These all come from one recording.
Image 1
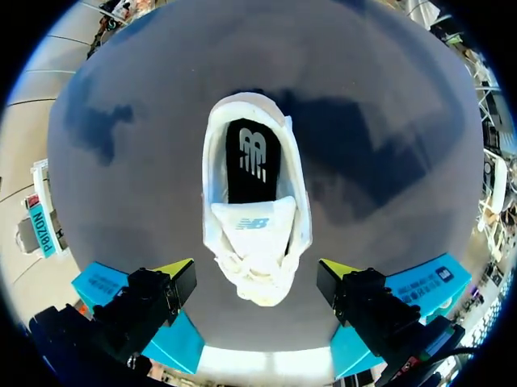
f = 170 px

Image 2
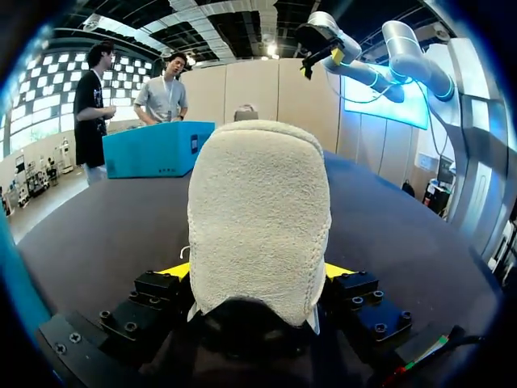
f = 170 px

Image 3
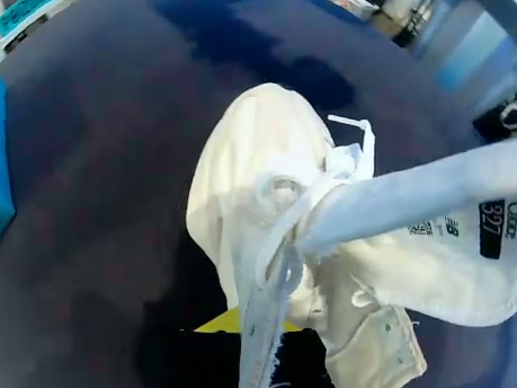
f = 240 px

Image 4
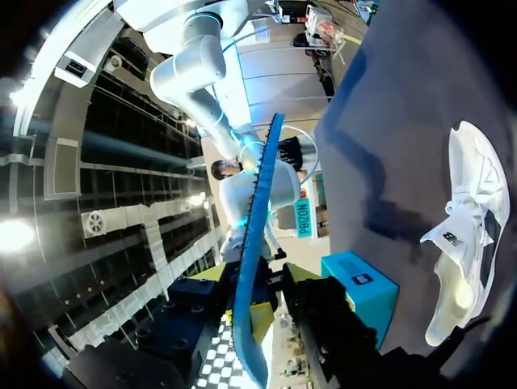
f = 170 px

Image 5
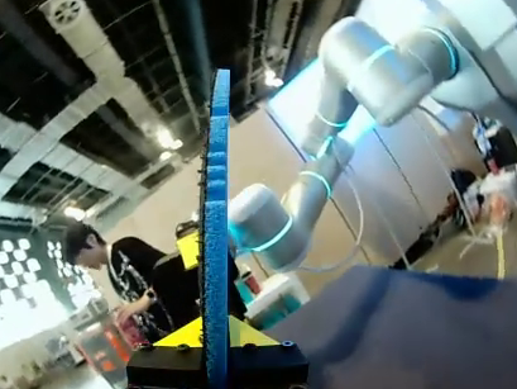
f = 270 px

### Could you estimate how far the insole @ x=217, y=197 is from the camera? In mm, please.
83 mm

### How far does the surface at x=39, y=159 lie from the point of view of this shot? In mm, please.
3948 mm

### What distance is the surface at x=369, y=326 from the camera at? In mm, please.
566 mm

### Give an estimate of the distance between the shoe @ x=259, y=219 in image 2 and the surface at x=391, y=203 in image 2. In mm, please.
384 mm

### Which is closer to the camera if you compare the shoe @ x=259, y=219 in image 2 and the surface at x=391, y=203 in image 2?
The shoe @ x=259, y=219 in image 2

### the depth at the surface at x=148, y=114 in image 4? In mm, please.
4345 mm

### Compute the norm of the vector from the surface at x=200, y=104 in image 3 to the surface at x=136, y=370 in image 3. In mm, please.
267 mm

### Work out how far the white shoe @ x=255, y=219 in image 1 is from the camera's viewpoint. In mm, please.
132 mm

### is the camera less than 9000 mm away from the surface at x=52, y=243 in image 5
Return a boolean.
True

